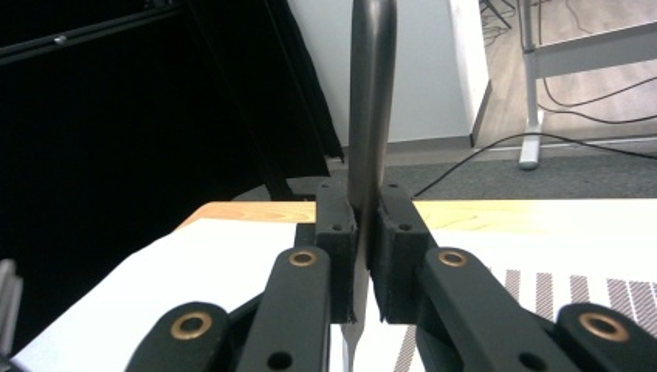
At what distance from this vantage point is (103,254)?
118.7 centimetres

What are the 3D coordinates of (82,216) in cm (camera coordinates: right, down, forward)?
(-83.4, 10.5, 113.8)

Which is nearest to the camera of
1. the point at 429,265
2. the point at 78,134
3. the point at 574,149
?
the point at 429,265

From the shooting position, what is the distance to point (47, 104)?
104.4 centimetres

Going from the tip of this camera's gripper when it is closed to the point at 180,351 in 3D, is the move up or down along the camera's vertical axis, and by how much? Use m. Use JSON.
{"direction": "down", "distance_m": 0.018}

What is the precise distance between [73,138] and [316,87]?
117.8cm

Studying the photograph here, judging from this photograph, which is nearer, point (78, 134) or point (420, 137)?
point (78, 134)

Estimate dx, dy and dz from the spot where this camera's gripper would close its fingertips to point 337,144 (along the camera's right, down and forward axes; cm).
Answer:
(4.7, -25.7, 197.6)

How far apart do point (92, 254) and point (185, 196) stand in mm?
417

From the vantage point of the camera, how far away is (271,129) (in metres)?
1.55

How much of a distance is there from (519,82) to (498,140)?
2.476 ft

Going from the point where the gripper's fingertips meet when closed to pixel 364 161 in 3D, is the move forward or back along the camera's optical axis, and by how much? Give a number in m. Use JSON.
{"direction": "back", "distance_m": 0.030}

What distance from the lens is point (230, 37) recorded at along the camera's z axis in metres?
1.36

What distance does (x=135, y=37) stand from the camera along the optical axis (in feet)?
4.09

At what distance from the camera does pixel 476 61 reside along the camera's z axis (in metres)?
1.86

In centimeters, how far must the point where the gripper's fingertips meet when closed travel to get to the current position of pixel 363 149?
3.5

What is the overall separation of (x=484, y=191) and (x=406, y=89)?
2.165 feet

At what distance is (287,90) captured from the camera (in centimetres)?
140.9

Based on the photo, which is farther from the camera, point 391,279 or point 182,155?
point 182,155

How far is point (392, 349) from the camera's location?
0.888 ft

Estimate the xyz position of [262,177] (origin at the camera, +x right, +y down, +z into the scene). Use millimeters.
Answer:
(-327, -40, 1693)

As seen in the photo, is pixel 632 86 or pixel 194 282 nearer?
pixel 194 282

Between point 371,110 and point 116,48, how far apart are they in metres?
1.44

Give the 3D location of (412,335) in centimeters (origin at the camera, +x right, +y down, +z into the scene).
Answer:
(7.0, 12.3, 27.5)

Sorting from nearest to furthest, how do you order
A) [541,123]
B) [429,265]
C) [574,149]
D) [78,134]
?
1. [429,265]
2. [78,134]
3. [574,149]
4. [541,123]

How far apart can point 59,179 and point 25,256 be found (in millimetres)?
251

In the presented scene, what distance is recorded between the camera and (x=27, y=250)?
1.01m
